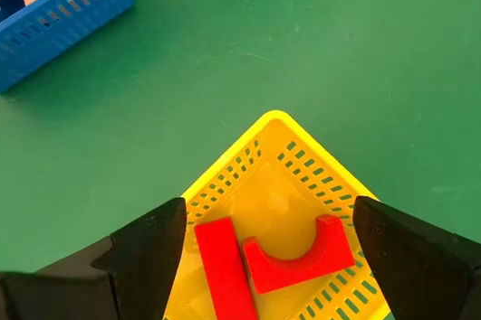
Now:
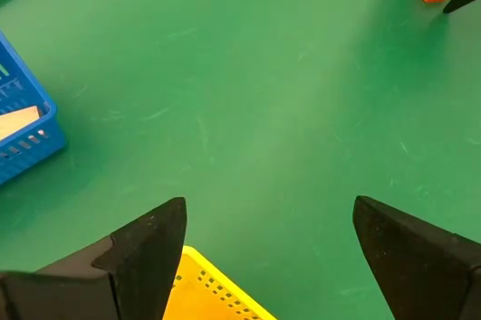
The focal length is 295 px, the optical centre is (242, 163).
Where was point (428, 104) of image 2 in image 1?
out of view
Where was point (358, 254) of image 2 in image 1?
[460, 150]
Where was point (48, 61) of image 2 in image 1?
out of view
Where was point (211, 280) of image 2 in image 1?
[299, 154]
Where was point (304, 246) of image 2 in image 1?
[398, 136]
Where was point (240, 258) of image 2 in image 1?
[324, 142]
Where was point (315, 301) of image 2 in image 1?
[404, 194]
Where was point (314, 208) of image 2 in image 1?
[415, 95]
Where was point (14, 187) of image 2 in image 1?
[83, 51]
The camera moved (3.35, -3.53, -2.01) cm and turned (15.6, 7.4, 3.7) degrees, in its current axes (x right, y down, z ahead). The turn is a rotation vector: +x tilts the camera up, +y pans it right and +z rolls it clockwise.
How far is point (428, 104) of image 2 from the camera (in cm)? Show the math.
Match in image 1: out of view, so can't triangulate
Depth by eye ≈ 31.1 cm
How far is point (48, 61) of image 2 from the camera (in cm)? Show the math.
Match in image 1: out of view, so can't triangulate
Depth by eye ≈ 27.9 cm
